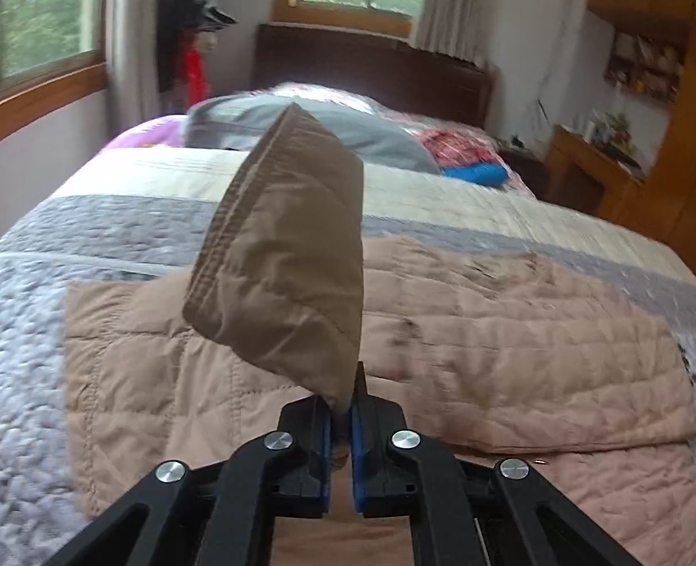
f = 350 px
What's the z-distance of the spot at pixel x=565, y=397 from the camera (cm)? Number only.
24.3
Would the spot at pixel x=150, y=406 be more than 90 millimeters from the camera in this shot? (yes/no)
Yes.
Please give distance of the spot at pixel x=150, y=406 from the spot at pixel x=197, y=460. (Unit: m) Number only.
0.055
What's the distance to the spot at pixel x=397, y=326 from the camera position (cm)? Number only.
28.7
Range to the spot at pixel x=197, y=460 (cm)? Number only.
17.0
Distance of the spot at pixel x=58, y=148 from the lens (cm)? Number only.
100.7
